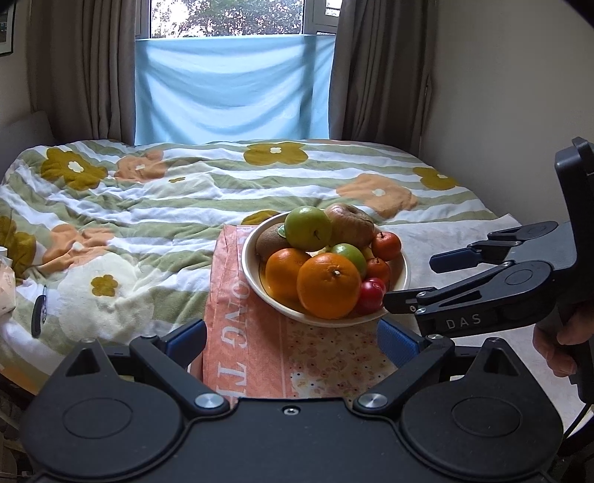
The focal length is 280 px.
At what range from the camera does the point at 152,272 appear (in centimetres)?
59.5

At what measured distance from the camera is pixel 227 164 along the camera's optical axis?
1.008 meters

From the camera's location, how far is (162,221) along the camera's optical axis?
751mm

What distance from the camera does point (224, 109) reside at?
4.455ft

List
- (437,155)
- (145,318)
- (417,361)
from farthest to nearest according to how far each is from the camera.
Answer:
(437,155), (145,318), (417,361)

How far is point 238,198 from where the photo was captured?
33.90 inches

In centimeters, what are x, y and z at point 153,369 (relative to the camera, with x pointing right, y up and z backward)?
(-4.3, -3.5, -7.3)

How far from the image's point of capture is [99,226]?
72.2 centimetres

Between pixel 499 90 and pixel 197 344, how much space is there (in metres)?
1.378

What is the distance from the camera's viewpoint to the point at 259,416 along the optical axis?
0.058 m

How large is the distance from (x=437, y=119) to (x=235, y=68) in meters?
1.145

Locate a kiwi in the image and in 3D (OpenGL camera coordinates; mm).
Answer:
(271, 242), at (-24, 19, -330)

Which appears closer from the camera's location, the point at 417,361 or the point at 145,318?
the point at 417,361

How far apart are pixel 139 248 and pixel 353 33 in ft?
4.573

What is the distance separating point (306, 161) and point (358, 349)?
93.0 centimetres

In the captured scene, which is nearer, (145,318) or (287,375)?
(287,375)

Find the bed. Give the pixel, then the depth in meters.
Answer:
(149, 208), 0.799 meters

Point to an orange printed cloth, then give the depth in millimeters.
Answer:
[238,334], 267 millimeters

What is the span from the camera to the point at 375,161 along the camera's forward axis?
1.140m

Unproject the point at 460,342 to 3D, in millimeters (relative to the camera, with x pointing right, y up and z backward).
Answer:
(196, -97, -266)
